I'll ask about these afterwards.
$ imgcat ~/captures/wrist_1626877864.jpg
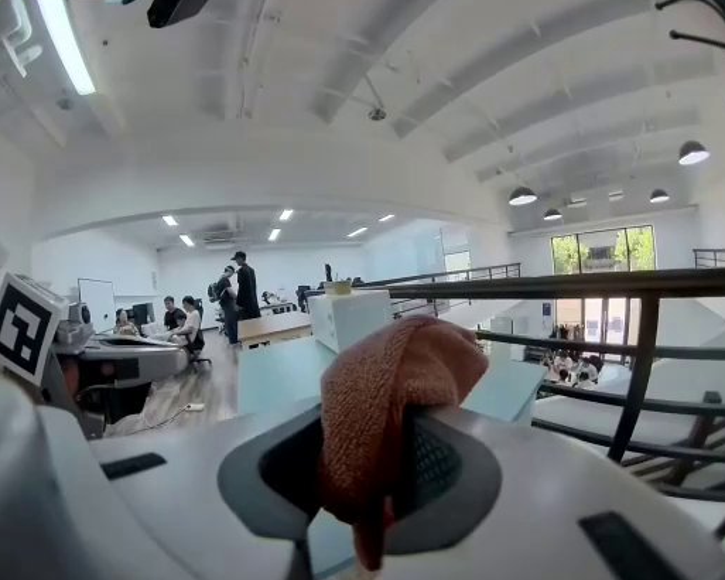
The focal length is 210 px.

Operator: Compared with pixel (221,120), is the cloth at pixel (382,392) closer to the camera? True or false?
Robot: true
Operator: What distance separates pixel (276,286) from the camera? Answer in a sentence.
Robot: Pixel (276,286) lies at roughly 5.43 m from the camera.
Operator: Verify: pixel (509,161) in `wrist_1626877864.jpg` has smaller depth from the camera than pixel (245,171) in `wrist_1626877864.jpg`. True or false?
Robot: false
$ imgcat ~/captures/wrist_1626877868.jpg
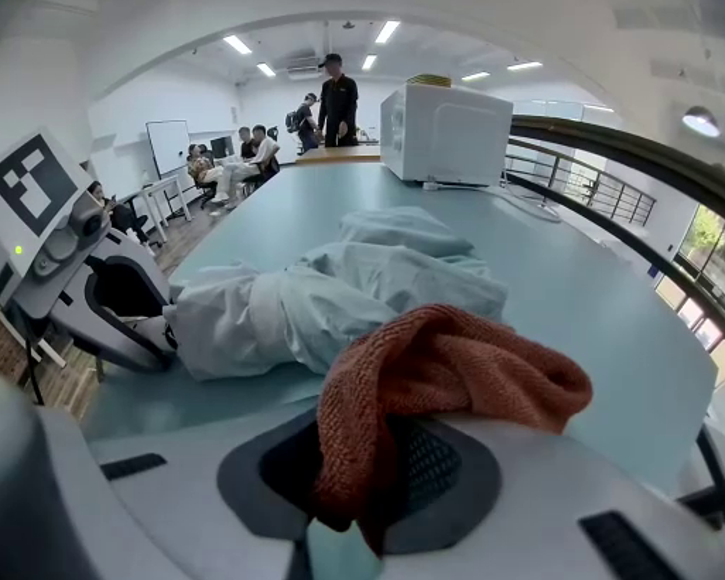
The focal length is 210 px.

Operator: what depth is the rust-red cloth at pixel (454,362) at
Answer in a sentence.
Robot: The z-distance from the camera to the rust-red cloth at pixel (454,362) is 0.08 m.
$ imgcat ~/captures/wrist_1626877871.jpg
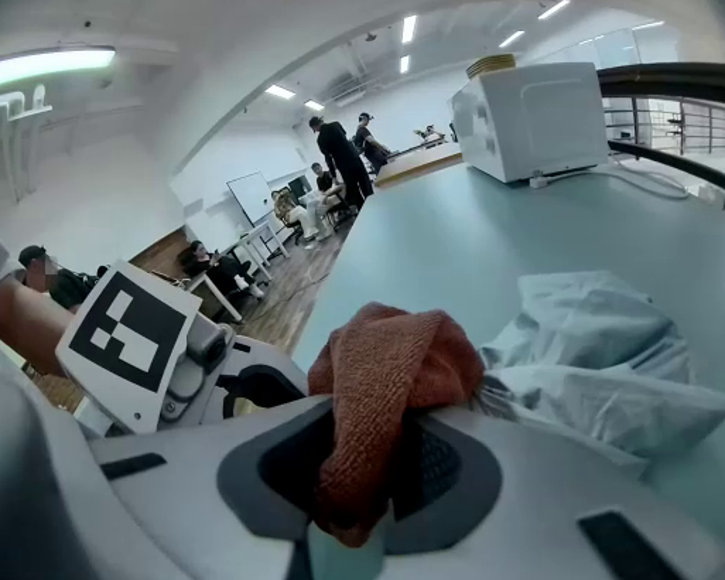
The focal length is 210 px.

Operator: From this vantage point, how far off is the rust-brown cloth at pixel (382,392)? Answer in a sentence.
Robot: In camera coordinates, the rust-brown cloth at pixel (382,392) has a depth of 0.08 m.
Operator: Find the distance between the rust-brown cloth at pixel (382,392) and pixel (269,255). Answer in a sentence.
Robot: Measured point to point, the rust-brown cloth at pixel (382,392) and pixel (269,255) are 4.22 m apart.
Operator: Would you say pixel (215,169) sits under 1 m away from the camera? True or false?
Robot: false
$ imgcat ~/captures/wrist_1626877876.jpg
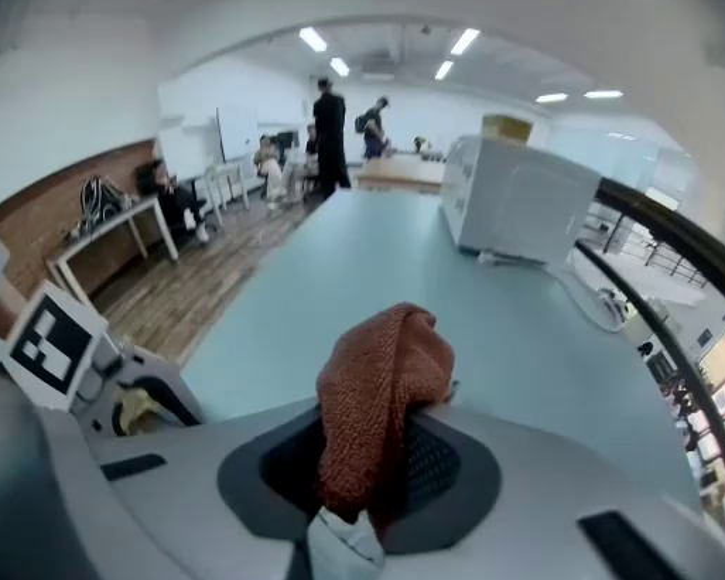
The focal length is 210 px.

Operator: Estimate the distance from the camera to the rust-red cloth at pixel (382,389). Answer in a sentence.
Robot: Relative to the camera, the rust-red cloth at pixel (382,389) sits at a depth of 0.08 m.
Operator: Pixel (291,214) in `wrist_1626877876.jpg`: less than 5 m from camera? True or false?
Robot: true
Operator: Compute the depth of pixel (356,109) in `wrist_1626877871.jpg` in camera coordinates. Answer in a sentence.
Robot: Pixel (356,109) in `wrist_1626877871.jpg` appears at a camera distance of 4.61 m.
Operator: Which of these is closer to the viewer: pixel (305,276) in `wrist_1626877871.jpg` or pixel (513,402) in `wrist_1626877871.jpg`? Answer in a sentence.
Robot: Looking at pixel (305,276) in `wrist_1626877871.jpg` and pixel (513,402) in `wrist_1626877871.jpg`, what sits nearer the lens is pixel (513,402) in `wrist_1626877871.jpg`.
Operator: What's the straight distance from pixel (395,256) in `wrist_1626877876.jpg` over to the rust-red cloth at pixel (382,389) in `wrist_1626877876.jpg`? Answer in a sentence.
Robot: Pixel (395,256) in `wrist_1626877876.jpg` and the rust-red cloth at pixel (382,389) in `wrist_1626877876.jpg` are 0.40 m apart.
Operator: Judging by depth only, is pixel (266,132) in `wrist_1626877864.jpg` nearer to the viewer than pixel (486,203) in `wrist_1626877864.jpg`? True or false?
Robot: true
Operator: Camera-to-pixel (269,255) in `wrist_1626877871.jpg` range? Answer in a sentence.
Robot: Seen from the camera, pixel (269,255) in `wrist_1626877871.jpg` lies at a depth of 3.84 m.
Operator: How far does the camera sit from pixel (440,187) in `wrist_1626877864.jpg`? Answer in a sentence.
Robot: The distance between the camera and pixel (440,187) in `wrist_1626877864.jpg` comes out to 4.07 m.
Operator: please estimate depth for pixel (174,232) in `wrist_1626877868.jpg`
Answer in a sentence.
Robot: As far as I can tell, pixel (174,232) in `wrist_1626877868.jpg` is 2.45 m from the camera.
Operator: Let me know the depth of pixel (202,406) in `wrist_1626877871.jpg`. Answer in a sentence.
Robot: The range from the camera to pixel (202,406) in `wrist_1626877871.jpg` is 0.11 m.
